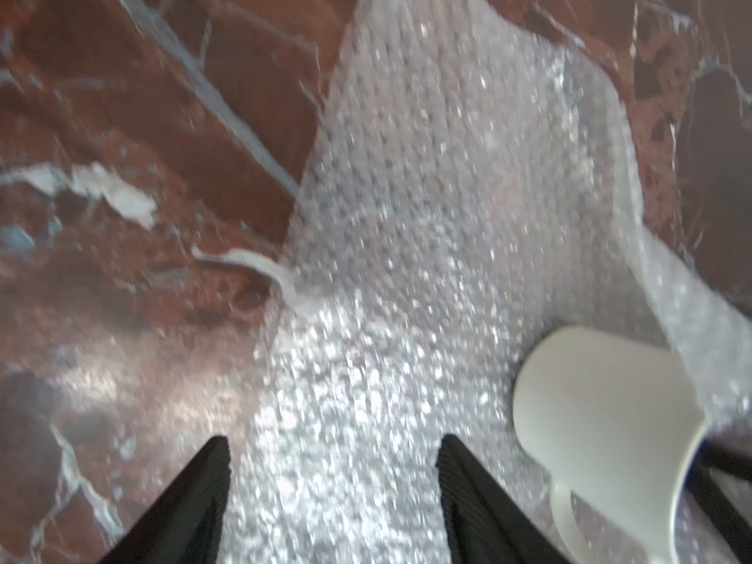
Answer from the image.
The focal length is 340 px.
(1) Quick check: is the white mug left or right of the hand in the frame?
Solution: right
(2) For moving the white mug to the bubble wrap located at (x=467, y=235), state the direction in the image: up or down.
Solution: up
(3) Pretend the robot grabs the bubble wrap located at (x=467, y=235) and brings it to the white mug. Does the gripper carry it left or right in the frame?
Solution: right
